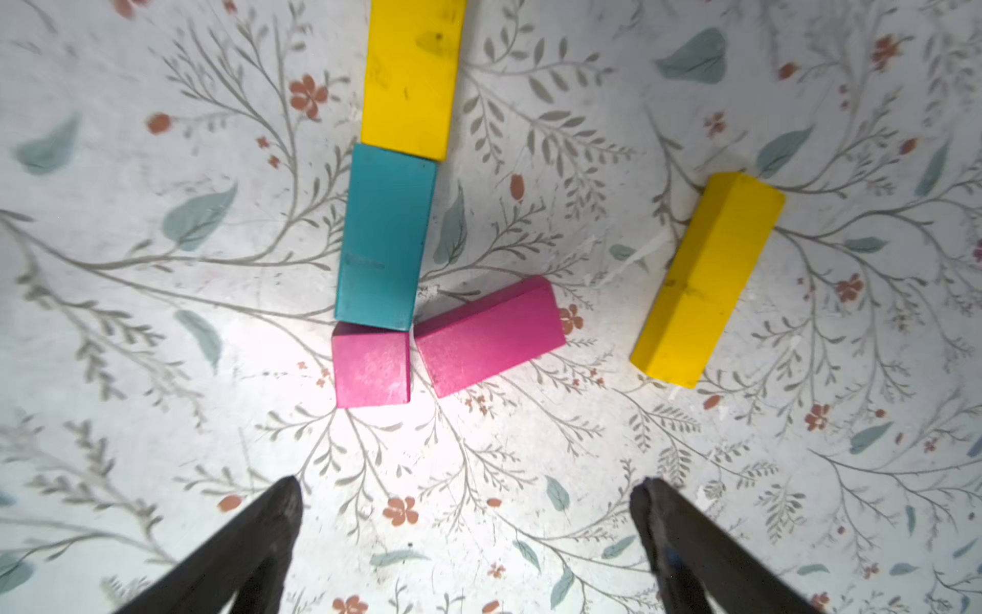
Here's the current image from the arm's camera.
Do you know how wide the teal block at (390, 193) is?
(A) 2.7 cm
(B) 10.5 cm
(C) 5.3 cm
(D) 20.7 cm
A
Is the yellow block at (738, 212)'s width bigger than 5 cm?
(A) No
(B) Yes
A
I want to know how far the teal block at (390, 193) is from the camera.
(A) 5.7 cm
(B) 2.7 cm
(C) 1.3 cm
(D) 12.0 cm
D
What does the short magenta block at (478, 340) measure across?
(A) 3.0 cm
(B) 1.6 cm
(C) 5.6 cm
A
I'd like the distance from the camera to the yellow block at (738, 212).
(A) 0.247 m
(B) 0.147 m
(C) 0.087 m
B
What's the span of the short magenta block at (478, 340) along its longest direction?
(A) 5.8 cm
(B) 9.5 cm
A
